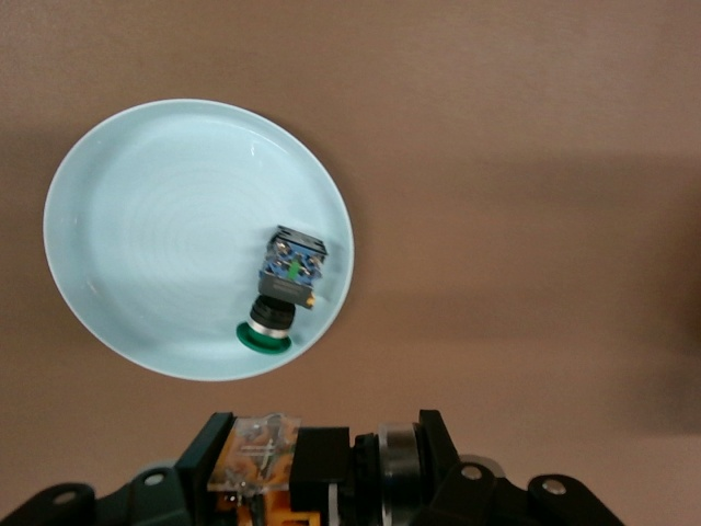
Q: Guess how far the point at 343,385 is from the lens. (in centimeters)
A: 33.8 cm
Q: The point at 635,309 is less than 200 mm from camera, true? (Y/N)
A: N
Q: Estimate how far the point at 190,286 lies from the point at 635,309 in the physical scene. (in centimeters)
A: 34.6 cm
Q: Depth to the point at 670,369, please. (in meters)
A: 0.370 m
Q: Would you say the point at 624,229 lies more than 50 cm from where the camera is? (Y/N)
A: N
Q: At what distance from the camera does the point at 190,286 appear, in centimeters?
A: 29.1 cm
